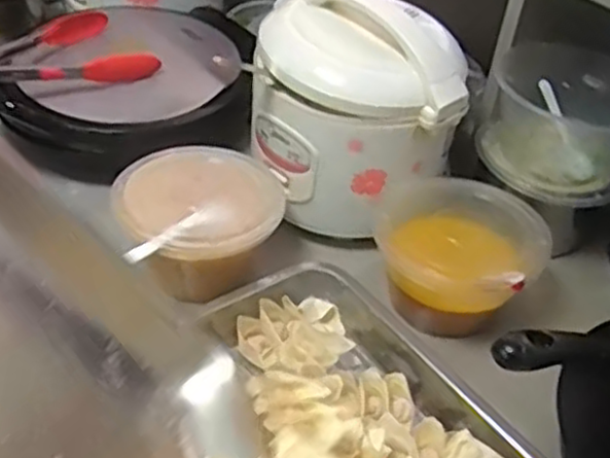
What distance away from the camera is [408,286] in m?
0.73

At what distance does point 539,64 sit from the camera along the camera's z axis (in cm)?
84.5

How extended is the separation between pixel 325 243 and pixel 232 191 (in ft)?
0.42

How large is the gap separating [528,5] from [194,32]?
1.494 feet

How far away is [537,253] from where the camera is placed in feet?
2.40

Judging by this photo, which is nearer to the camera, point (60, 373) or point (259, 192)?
point (60, 373)

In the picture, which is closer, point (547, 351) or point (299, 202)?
point (547, 351)

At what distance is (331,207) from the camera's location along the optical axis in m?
0.81

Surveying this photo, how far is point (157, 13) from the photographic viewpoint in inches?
40.86

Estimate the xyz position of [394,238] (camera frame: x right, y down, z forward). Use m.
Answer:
(0.097, 0.010, 0.821)

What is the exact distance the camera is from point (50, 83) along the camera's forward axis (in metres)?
0.86

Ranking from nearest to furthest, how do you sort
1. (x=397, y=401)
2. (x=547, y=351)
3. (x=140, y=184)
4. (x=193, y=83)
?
(x=547, y=351) < (x=397, y=401) < (x=140, y=184) < (x=193, y=83)

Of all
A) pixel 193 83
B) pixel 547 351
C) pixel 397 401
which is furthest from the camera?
pixel 193 83

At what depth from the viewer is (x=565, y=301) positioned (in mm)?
812

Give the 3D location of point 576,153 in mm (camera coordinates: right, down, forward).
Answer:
(287, -79, 797)

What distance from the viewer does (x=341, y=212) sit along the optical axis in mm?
810

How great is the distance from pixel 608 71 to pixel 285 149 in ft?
1.22

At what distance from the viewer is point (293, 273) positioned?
29.95 inches

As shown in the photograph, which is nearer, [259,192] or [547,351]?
[547,351]

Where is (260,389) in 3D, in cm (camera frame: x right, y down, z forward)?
(-3.3, 12.1, 56.8)

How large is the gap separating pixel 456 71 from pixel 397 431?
36.7 cm

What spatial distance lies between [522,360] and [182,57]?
60.6 cm

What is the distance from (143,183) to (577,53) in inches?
19.50
